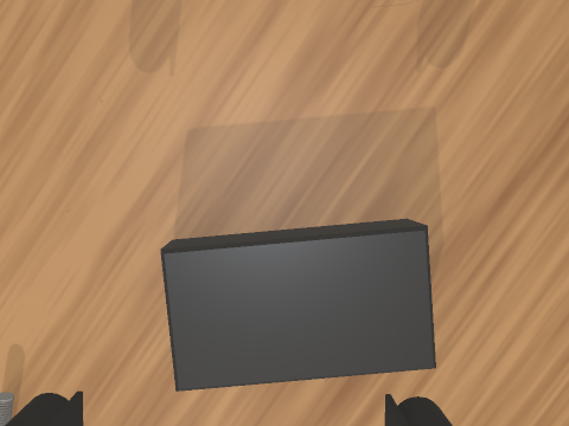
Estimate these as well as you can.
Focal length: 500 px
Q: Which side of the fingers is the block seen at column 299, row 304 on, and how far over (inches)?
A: Right 0.7 in.
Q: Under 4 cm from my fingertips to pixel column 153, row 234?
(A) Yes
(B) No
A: (B) No
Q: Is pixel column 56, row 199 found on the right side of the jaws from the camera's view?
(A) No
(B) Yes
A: (A) No
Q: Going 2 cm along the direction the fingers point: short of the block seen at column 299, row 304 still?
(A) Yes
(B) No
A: (A) Yes
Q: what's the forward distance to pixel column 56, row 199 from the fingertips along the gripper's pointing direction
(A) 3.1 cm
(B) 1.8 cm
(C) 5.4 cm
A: (C) 5.4 cm
